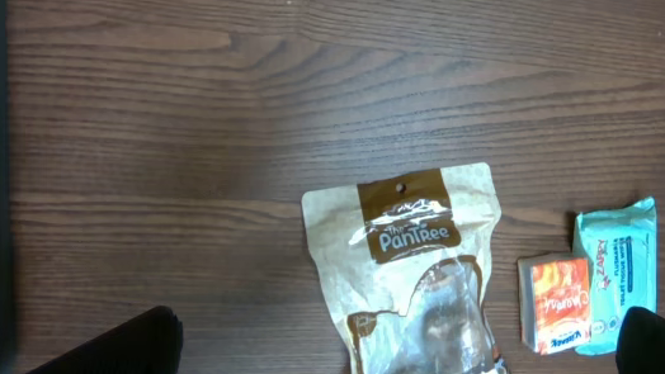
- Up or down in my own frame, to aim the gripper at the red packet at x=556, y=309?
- down
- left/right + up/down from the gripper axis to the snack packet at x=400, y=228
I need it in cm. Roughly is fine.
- right by 1cm, down by 9cm
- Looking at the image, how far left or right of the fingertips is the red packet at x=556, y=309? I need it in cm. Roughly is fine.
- right by 13cm
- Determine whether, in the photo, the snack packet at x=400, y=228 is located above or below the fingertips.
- above
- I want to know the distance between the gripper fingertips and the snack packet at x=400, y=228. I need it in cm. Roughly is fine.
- about 21cm
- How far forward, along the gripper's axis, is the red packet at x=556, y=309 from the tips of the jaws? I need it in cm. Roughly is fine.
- about 18cm
